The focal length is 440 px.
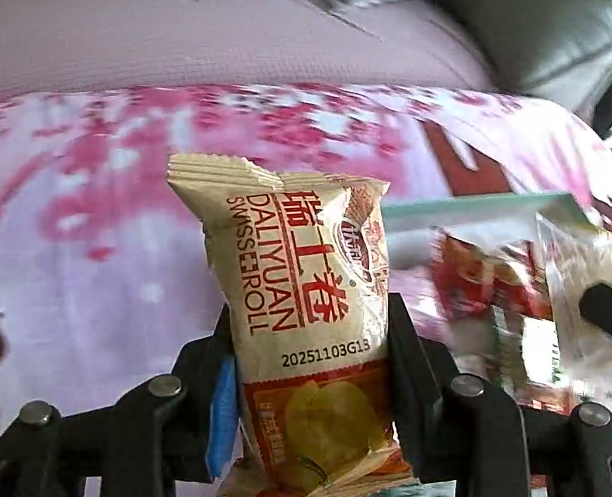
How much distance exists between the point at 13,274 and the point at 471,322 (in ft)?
0.972

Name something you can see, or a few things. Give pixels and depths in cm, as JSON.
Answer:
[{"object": "pink cover", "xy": [143, 12], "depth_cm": 40.4}]

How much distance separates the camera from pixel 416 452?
7.6 cm

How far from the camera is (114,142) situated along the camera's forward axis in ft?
1.006

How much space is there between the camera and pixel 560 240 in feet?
0.598

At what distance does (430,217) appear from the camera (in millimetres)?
316

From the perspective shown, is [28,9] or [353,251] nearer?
[353,251]

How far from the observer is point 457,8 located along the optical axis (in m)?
0.545

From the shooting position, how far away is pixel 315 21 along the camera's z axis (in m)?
0.451

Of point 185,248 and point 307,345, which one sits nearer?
point 307,345

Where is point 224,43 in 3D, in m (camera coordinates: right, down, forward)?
(-0.085, -0.208, 0.403)

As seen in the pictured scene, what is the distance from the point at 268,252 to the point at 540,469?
0.076m

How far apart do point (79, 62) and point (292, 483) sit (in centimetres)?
41.2

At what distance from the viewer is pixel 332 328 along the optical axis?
97mm

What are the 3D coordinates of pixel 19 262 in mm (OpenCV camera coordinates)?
(-186, 15, 239)

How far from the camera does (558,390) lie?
0.219 metres

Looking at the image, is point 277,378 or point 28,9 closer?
point 277,378

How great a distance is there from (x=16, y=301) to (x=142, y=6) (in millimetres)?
356
